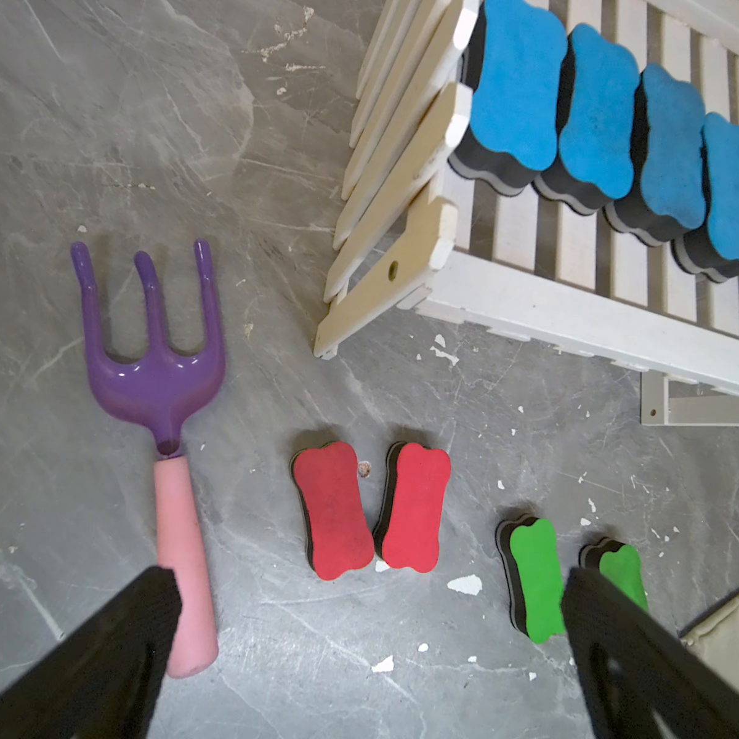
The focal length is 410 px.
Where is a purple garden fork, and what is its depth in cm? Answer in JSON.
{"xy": [154, 391], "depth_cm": 23.3}
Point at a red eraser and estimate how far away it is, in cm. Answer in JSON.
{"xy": [322, 468], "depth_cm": 24.5}
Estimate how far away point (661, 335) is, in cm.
17.5
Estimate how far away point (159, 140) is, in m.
0.263
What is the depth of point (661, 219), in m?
0.177
